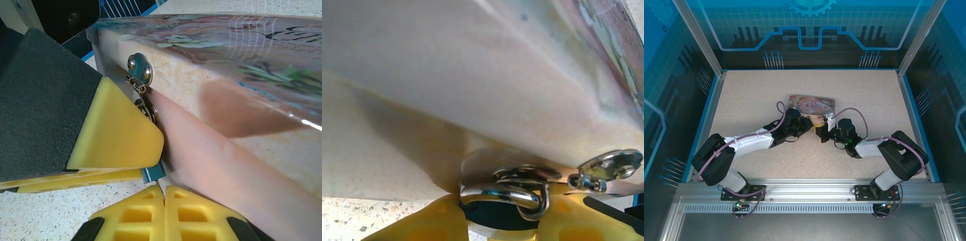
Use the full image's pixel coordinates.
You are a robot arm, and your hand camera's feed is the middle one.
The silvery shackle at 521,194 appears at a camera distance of 75 millimetres.
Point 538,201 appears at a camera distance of 74 millimetres.
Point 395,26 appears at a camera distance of 39 millimetres.
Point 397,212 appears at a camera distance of 189 millimetres.
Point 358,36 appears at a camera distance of 39 millimetres.
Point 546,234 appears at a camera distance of 68 millimetres.
